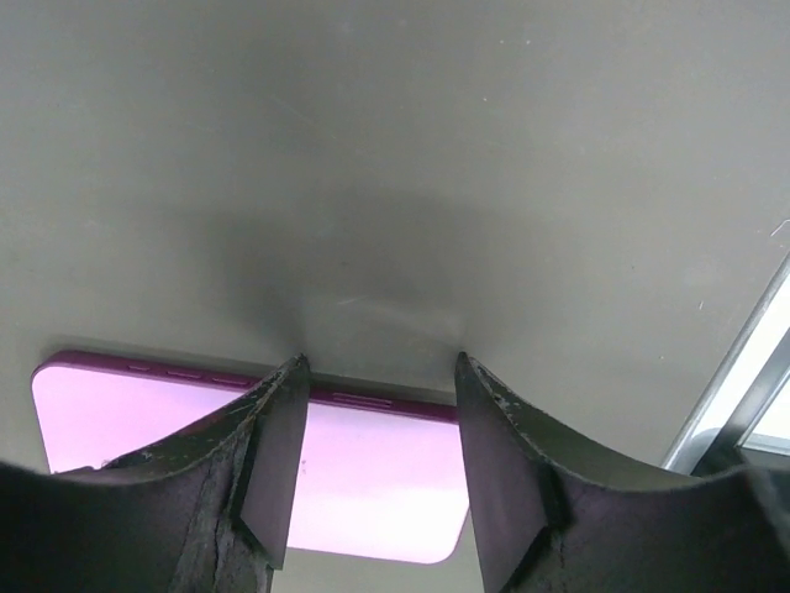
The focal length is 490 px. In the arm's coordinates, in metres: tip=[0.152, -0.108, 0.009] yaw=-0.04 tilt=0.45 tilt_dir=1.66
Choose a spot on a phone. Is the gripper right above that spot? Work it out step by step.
Phone: pixel (383, 494)
Spot straight below the gripper: (383, 363)
Offset right in the image ≈ 0.000 m
Offset up in the image ≈ -0.052 m
Image right, in the arm's axes = (cos(yaw), sin(yaw)) = (cos(-0.04), sin(-0.04)) = (0.999, -0.040)
Image up, in the arm's axes = (-sin(yaw), cos(yaw)) = (0.040, 0.999)
Move = offset right × image right + offset up × image up = 0.000 × (0.999, -0.040) + (-0.052) × (0.040, 0.999) = (-0.002, -0.052) m
New position = tip + move = (0.152, -0.108) + (-0.002, -0.052) = (0.150, -0.160) m
Distance to move = √((-0.002)² + (-0.052)²) = 0.052 m
Lined up (within 0.02 m)? 0.052 ≥ 0.02, so no
